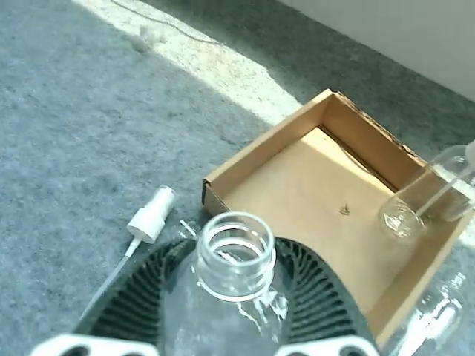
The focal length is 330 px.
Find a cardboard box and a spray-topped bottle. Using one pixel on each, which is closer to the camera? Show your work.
Cardboard box: at (317, 176), depth ≈ 30.2 cm
Spray-topped bottle: at (436, 318), depth ≈ 25.6 cm
Comparison: 25.6 < 30.2
Answer: spray-topped bottle
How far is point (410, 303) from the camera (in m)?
0.217
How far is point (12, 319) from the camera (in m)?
0.216
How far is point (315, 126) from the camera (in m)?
0.326
